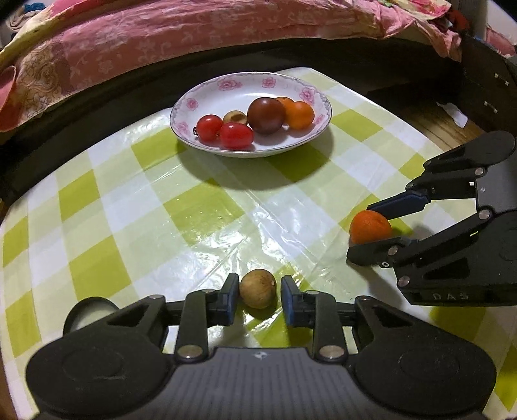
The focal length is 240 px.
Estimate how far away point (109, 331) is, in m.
0.060
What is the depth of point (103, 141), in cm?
26.0
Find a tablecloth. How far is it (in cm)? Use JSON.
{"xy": [136, 207], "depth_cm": 20.8}
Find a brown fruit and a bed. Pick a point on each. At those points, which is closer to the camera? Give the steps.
Brown fruit: at (258, 288), depth ≈ 14.0 cm
Bed: at (162, 39), depth ≈ 23.0 cm
Compare the depths: 14.0 < 23.0
Closer: brown fruit
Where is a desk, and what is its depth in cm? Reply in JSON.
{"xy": [207, 220], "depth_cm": 20.2}
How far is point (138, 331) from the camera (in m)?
0.065
